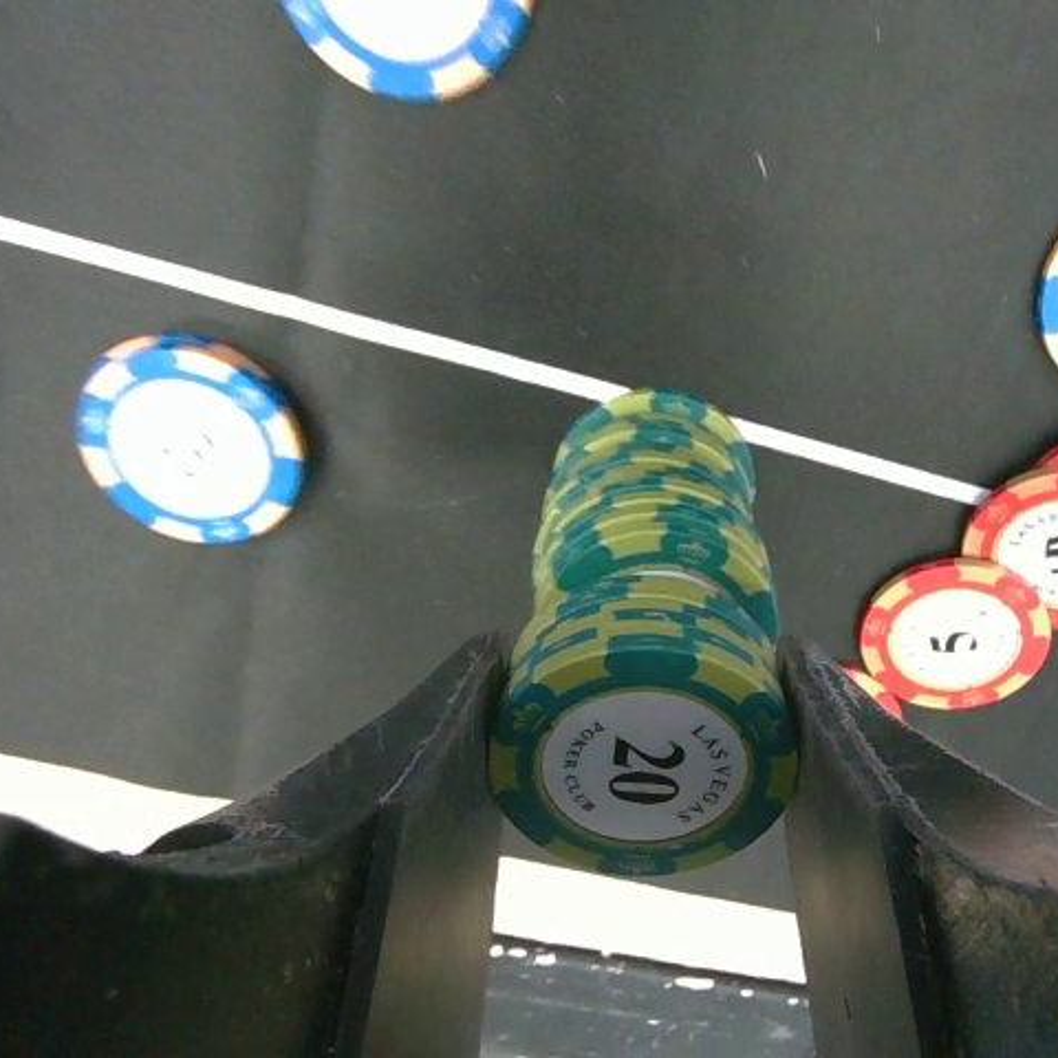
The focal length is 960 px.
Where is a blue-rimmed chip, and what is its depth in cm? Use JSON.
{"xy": [413, 49], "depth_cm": 15.1}
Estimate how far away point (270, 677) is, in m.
0.22
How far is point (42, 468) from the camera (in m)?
0.19
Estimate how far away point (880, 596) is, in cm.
20.3
